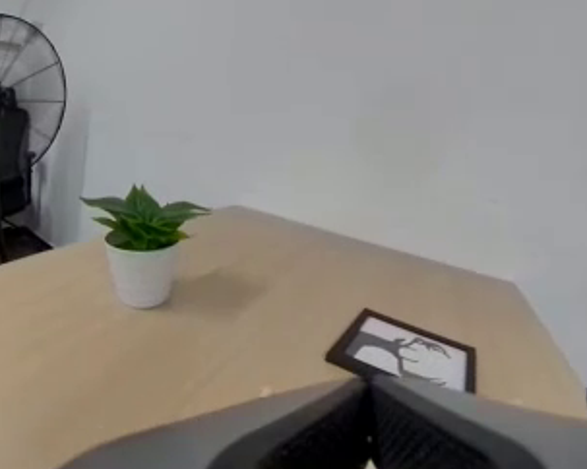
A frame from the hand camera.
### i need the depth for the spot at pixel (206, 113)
The camera is 107.1cm from the spot at pixel (206, 113).

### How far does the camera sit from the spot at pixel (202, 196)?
114.7cm.

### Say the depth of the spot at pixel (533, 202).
I'd say 67.7cm.

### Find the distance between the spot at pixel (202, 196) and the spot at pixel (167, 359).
My estimate is 88.8cm.

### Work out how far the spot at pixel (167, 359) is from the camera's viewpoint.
Somewhere near 33.4cm.

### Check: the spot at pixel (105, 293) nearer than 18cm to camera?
No

